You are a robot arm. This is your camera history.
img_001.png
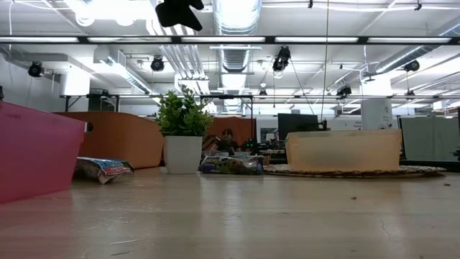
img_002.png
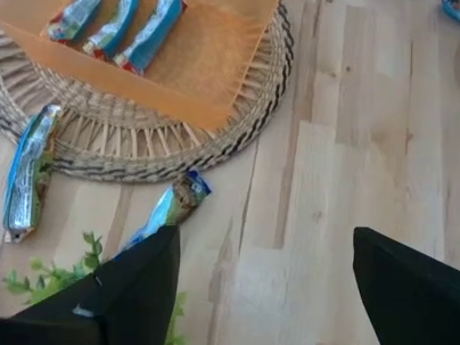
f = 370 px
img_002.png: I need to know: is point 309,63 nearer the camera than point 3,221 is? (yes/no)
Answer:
no
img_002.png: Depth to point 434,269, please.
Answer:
Close to 3.0 in.
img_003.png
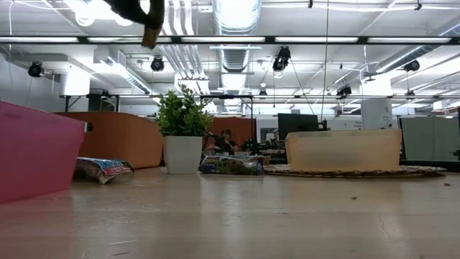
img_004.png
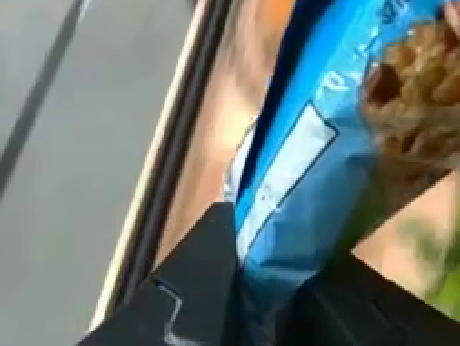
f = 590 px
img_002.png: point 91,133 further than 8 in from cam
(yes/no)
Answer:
yes
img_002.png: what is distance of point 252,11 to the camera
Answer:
18.4 in or so.
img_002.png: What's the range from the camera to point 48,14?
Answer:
Around 16.4 in.
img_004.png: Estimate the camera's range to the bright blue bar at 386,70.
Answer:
2.8 in.
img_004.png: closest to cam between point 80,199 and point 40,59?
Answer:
I'd say point 80,199.
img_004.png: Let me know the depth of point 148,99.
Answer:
Roughly 72.5 in from the viewpoint.
